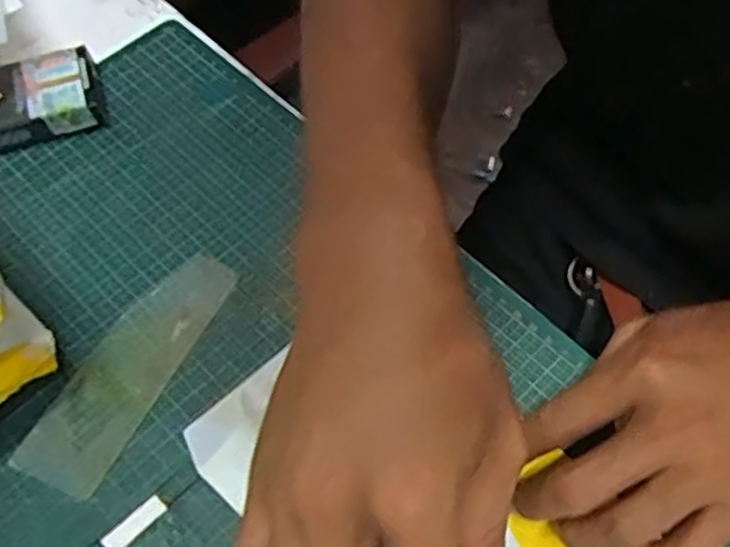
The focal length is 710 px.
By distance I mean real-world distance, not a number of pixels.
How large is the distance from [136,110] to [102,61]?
46 mm

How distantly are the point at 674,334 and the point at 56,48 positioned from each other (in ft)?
1.24

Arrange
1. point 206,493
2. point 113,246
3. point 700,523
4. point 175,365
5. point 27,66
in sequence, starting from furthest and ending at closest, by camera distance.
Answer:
point 27,66 → point 113,246 → point 175,365 → point 206,493 → point 700,523

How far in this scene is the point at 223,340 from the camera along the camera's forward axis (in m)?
0.35

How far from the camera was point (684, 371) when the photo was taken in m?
0.24

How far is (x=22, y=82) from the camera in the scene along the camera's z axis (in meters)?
0.43

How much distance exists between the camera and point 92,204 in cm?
40.2

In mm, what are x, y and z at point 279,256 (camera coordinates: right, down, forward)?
(-40, -7, 370)

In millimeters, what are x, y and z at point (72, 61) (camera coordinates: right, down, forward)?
(-155, -113, 431)

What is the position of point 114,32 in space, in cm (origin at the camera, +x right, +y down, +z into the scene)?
(-14.5, -14.0, 46.7)

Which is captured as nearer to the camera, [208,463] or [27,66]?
[208,463]

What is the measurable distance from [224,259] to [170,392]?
0.240ft

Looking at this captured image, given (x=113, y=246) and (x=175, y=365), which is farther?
(x=113, y=246)

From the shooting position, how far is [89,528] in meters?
0.31

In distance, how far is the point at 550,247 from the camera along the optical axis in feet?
1.43

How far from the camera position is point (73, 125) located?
421mm

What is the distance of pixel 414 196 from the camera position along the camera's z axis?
24.0 cm

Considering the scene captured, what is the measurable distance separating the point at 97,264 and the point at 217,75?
135mm

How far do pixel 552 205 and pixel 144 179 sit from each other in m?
0.23

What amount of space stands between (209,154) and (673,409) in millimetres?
281

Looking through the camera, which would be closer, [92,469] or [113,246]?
[92,469]

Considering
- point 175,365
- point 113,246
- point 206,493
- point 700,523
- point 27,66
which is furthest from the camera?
point 27,66

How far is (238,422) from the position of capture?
1.037ft
